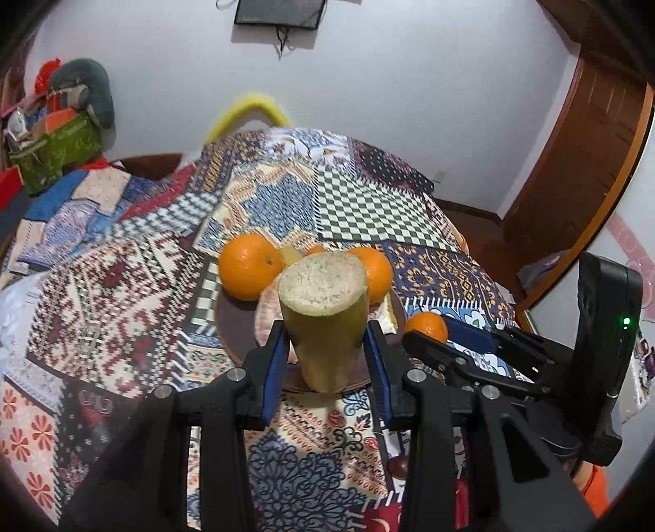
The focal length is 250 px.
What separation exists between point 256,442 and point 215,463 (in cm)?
14.5

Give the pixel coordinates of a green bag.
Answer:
(57,147)

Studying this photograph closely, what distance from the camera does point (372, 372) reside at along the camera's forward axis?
9.3 cm

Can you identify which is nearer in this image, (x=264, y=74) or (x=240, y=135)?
(x=240, y=135)

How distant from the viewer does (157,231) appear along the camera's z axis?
0.878ft

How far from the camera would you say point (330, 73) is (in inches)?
39.78

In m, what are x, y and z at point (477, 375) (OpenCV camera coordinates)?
(0.081, 0.061, 0.110)

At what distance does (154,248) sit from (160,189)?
0.810 ft

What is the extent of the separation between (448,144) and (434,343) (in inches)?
65.84

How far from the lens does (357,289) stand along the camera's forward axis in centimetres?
9.9

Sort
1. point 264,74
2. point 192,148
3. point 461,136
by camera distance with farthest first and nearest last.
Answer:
1. point 461,136
2. point 192,148
3. point 264,74

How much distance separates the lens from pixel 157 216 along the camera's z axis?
32.7 centimetres

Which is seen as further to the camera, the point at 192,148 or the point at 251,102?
the point at 192,148

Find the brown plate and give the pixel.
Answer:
(229, 323)

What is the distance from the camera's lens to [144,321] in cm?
18.4

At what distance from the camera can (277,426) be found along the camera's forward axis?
166mm

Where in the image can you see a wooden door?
(589,163)

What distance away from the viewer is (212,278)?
26.2 cm

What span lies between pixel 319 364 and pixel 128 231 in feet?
1.17

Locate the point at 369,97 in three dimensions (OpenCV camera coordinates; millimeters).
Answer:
(220, -902, 1134)
